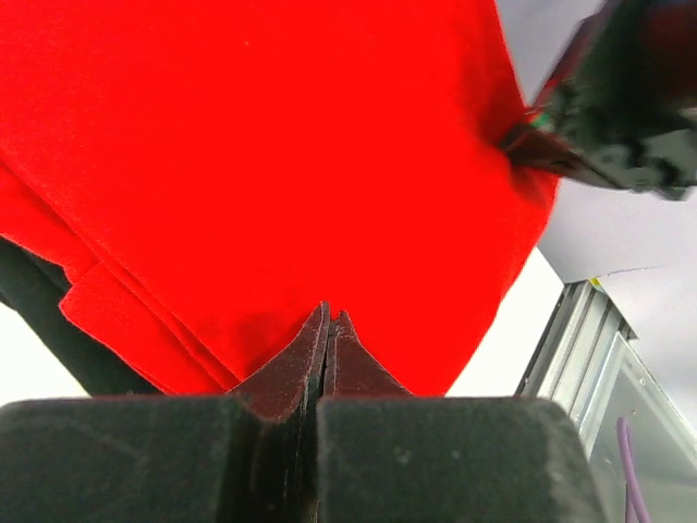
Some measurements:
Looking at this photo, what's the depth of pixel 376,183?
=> 0.197 m
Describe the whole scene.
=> A large piece of bright red fabric fills much of the view, with some dark material beneath it on the left, over a white surface. The dark jaws of a gripper are at the bottom, and another dark gripper-like device touches the fabric at the upper right. A metal frame and a purple cord can be seen at the lower right.
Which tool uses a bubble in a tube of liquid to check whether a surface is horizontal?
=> A spirit level
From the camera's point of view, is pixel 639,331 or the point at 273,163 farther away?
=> Pixel 639,331
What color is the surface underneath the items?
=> White
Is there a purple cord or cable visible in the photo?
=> Yes, a purple cord or cable is visible near the lower right corner.
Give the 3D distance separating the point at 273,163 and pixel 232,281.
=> 0.051 m
